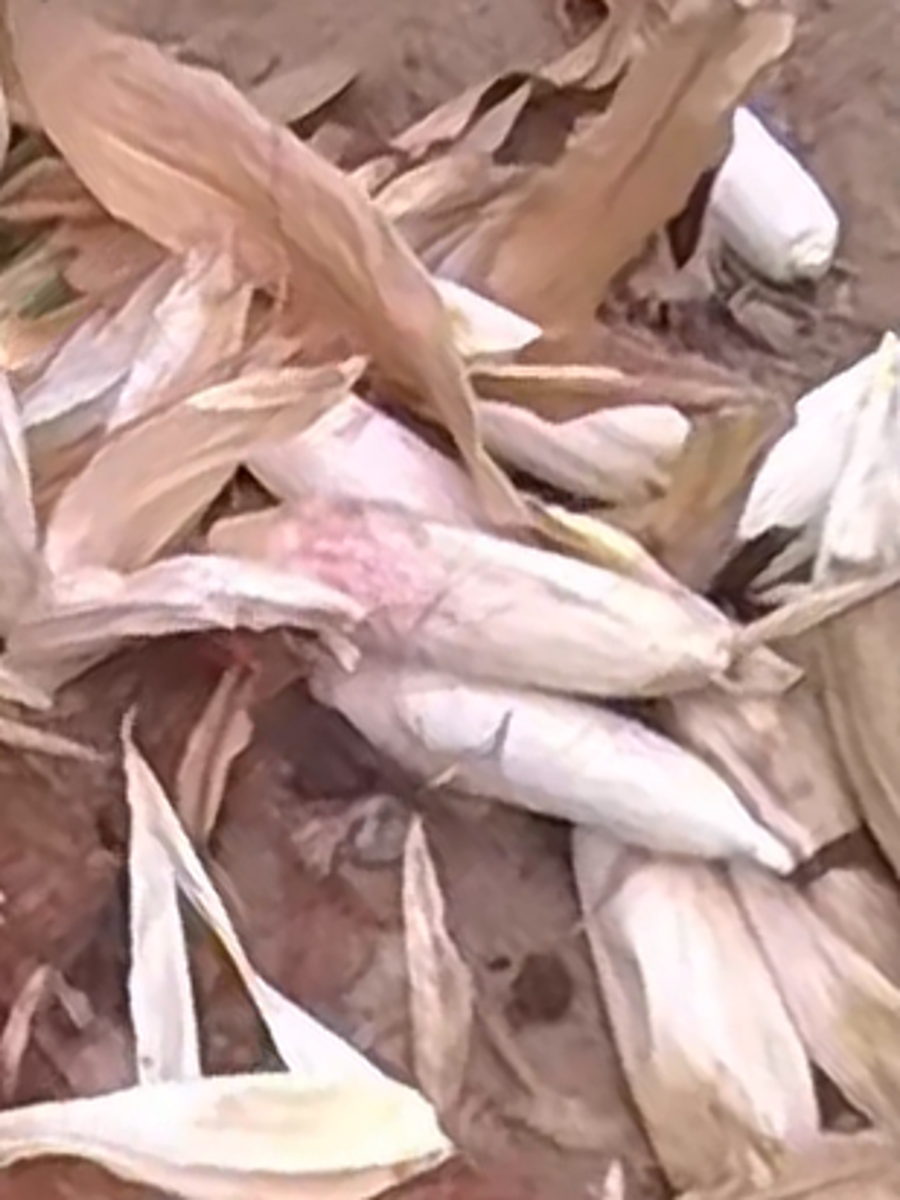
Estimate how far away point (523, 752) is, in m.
0.754
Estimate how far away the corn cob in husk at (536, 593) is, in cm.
77.5
